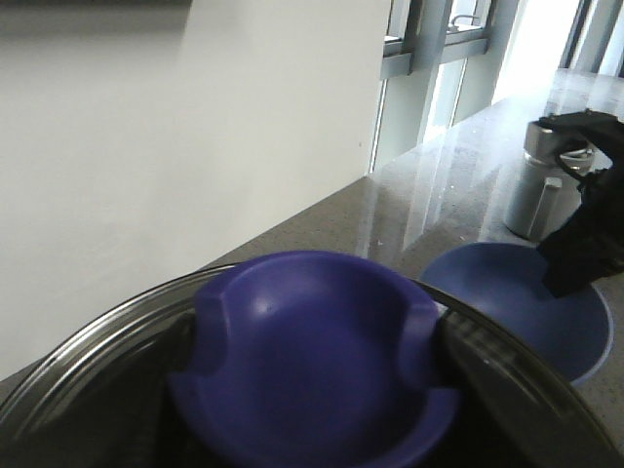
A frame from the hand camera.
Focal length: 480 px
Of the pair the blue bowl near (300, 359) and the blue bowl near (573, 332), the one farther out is the blue bowl near (573, 332).
